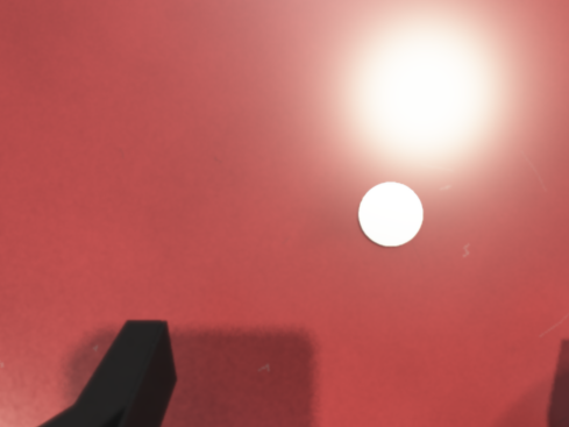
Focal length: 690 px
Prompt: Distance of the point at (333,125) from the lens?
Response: Approximately 198 mm.

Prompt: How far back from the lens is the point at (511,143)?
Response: Approximately 195 mm.

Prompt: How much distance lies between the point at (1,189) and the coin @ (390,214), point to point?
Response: Approximately 109 mm.

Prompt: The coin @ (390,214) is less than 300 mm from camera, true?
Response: Yes.

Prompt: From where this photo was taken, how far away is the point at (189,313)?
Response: Approximately 200 mm.

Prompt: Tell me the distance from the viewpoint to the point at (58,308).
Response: Approximately 203 mm.

